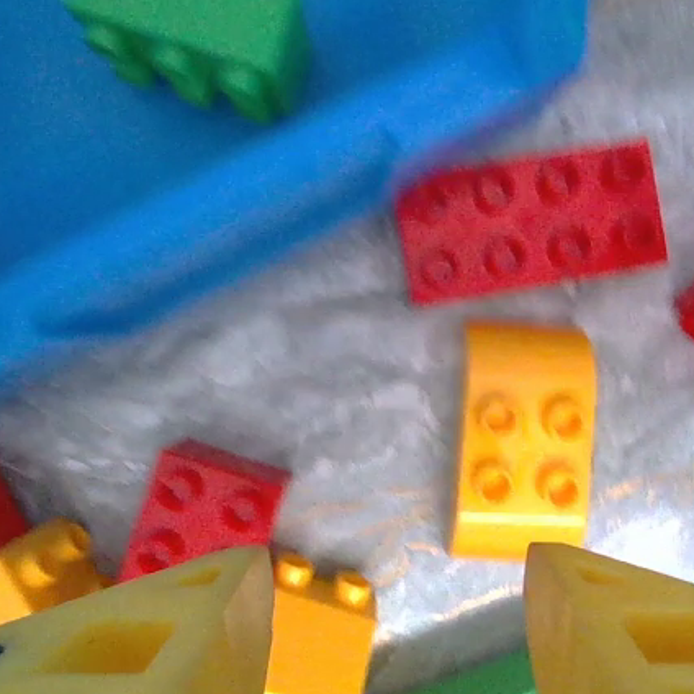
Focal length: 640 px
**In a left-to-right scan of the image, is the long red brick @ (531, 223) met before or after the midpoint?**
After

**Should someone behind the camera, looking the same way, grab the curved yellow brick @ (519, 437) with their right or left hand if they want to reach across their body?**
Left

